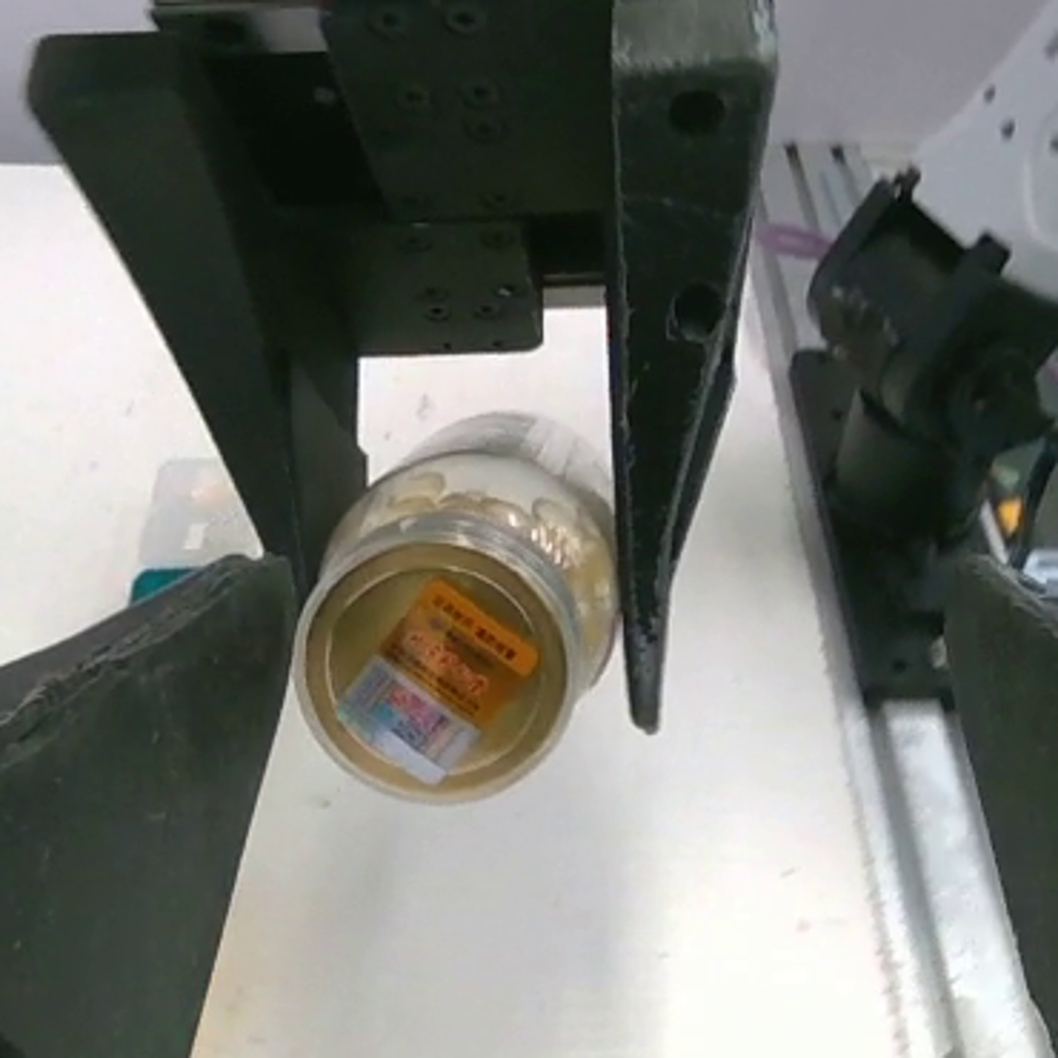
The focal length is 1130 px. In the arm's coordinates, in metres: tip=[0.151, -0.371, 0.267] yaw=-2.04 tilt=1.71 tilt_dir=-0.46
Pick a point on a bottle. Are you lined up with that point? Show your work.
Bottle: pixel (456, 633)
Where the gripper would land if it went straight down: (609, 641)
Gap right in the image: about -0.021 m
Gap up in the image: about -0.002 m
Image right, in the arm's axes = (cos(yaw), sin(yaw)) = (cos(-2.04), sin(-2.04)) = (-0.452, -0.892)
Image up, in the arm's axes = (-sin(yaw), cos(yaw)) = (0.892, -0.452)
Move = gap right * image right + gap up * image up = -0.021 * (-0.452, -0.892) + (-0.002) * (0.892, -0.452) = (0.008, 0.020) m
Goal = tip + move = (0.151, -0.371) + (0.008, 0.020) = (0.159, -0.351) m
Distance to move = sqrt(0.008^2 + 0.020^2) = 0.022 m
Lined up (within 0.02 m)? 0.022 >= 0.02, so no
